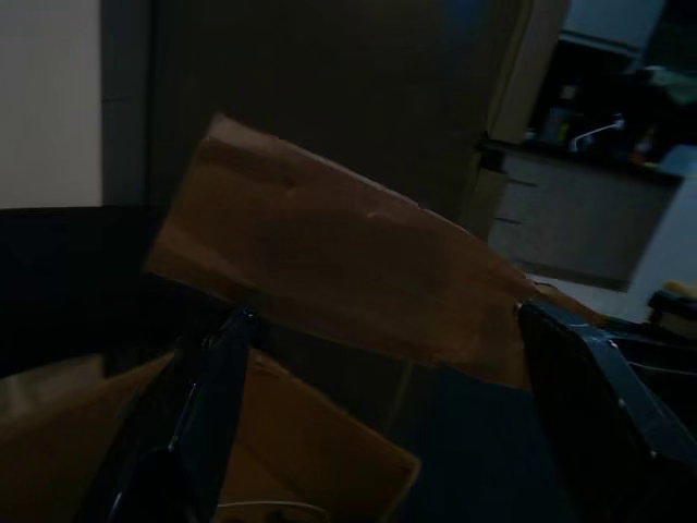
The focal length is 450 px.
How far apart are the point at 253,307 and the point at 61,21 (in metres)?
0.558

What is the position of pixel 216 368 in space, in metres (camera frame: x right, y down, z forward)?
(-0.025, 0.020, 0.079)

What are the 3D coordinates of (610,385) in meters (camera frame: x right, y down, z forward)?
(0.042, 0.021, 0.072)

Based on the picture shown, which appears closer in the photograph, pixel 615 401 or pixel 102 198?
pixel 615 401

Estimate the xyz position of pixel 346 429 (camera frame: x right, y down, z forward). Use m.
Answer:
(-0.008, 0.201, 0.520)

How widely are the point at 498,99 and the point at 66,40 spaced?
1.795ft

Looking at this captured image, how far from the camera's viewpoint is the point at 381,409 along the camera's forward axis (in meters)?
0.832

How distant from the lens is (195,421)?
68mm

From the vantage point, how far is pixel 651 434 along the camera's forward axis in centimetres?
6.5

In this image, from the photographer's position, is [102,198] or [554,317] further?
[102,198]

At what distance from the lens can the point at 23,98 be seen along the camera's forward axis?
51.8 centimetres

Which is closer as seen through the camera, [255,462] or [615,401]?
[615,401]

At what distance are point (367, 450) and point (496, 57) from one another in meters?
0.543

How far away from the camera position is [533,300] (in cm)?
11.4

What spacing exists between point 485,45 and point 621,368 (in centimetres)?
63.6

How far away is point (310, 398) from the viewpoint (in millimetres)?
545

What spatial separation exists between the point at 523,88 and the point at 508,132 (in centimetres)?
6.2

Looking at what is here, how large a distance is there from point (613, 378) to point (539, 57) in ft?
2.147

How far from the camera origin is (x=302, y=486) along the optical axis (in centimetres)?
58.4

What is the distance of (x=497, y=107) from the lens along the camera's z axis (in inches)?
25.19

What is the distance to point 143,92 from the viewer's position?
0.614 meters
